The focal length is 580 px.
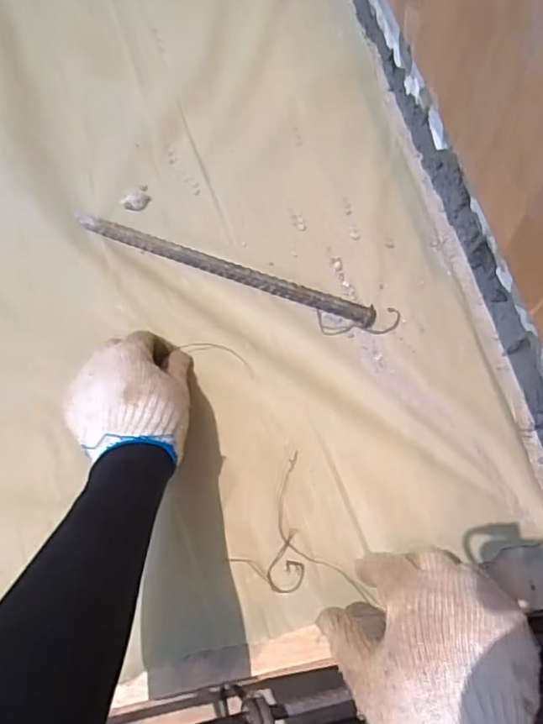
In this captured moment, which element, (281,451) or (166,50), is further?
(166,50)

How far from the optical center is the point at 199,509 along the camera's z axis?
0.514 meters

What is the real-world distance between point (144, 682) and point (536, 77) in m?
0.505

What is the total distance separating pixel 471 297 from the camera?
603mm

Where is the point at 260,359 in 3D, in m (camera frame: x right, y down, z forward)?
(-0.010, -0.003, 0.571)

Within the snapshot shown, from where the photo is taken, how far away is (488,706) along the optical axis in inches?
12.06

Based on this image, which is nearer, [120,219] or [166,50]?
[120,219]

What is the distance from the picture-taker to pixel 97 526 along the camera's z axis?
0.378 meters

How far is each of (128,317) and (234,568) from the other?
27.1 centimetres

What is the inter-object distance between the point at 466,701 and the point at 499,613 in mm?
59

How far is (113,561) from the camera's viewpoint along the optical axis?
1.197 ft

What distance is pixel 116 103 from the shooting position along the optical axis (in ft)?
2.319

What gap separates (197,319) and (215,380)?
0.072 m

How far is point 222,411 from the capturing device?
0.555m

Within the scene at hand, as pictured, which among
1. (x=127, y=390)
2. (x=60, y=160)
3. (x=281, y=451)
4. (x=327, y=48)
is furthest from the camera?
(x=327, y=48)

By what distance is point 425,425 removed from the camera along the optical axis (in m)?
0.540

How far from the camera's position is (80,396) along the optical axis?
492 millimetres

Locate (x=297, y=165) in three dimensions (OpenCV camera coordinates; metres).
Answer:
(0.029, -0.224, 0.663)

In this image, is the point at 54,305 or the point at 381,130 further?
the point at 381,130

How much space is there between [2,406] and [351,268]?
0.375 m

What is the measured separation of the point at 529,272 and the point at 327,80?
17.52 inches

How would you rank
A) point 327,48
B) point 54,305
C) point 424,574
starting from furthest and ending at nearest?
point 327,48 → point 54,305 → point 424,574

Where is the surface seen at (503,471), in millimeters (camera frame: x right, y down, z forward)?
(208, 98, 522)
